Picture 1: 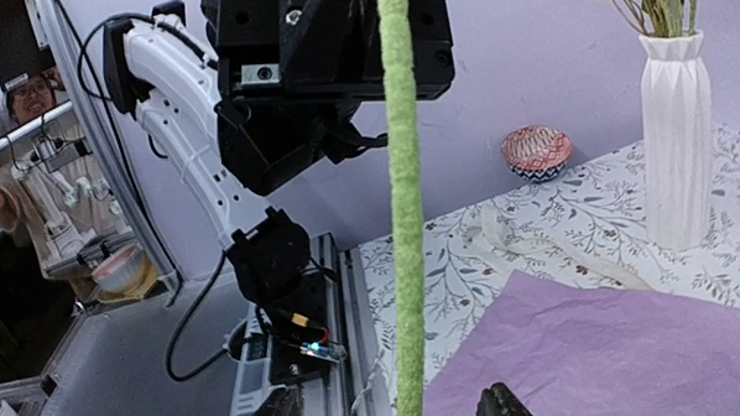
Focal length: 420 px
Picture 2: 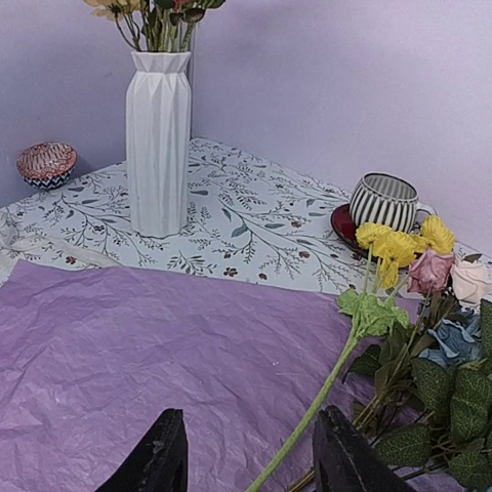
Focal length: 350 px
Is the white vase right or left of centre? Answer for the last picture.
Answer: Left.
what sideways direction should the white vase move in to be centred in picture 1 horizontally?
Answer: Left.
